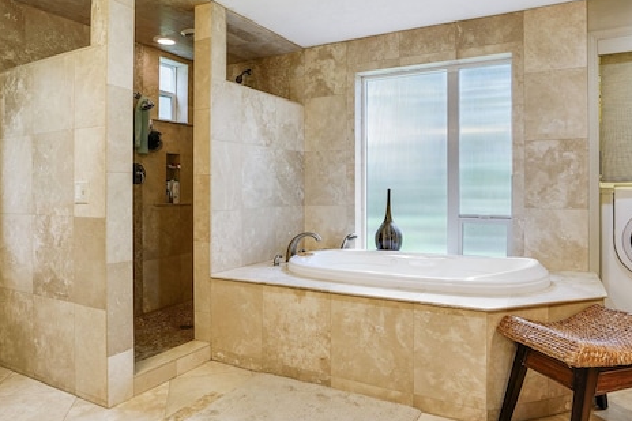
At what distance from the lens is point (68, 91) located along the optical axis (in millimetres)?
2293

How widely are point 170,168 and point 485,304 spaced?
294cm

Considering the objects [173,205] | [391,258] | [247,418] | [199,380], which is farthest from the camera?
[173,205]

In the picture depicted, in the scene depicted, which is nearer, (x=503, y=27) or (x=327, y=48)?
(x=503, y=27)

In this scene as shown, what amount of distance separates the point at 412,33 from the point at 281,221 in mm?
1859

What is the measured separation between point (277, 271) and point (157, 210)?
1.46 meters

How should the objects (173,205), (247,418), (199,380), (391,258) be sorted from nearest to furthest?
1. (247,418)
2. (199,380)
3. (391,258)
4. (173,205)

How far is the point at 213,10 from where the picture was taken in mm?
2750

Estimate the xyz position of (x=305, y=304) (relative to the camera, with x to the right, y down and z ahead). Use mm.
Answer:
(-54, 525, 2410)

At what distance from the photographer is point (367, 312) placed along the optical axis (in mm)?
2215

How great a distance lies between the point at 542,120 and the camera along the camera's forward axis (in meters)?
2.81

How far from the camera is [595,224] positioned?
2.71m

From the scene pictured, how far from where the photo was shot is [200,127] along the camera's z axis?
2803 millimetres

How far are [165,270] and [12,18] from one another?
2.18 metres

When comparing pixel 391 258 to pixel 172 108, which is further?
pixel 172 108

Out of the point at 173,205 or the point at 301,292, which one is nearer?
the point at 301,292

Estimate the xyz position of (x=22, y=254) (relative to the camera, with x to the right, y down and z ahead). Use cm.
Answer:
(-176, 25, 261)

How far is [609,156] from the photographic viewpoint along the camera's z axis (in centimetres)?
270

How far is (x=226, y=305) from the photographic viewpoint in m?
2.73

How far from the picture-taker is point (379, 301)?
2176 millimetres

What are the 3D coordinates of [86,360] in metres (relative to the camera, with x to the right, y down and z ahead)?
(-1.20, 0.78, 2.30)

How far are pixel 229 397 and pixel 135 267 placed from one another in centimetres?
172

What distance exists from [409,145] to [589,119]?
1.30 m
